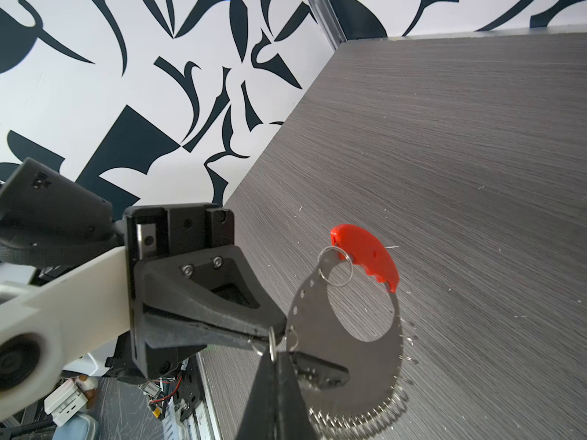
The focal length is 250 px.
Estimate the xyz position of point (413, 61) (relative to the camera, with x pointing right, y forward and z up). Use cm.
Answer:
(21.8, 46.8, 27.2)

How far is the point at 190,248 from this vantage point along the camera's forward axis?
15.7 centimetres

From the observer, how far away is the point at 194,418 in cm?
41.7

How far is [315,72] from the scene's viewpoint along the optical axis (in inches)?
27.98

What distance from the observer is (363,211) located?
39.6 centimetres

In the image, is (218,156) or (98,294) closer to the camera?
(98,294)

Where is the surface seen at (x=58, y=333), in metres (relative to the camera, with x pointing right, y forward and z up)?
(-0.109, 0.106, -0.049)

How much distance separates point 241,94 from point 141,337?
62.0cm

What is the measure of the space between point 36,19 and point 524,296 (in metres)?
0.786

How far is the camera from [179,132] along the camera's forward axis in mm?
598

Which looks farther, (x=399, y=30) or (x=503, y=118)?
(x=399, y=30)

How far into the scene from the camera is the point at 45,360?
100 mm

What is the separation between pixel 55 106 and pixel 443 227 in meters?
0.704

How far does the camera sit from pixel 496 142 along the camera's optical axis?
326mm

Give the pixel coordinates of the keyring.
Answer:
[351, 425]

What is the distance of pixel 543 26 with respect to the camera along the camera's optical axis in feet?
1.232

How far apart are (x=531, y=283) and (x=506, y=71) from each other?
0.276 m

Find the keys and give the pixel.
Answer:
(317,371)

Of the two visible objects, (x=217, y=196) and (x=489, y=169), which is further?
(x=217, y=196)
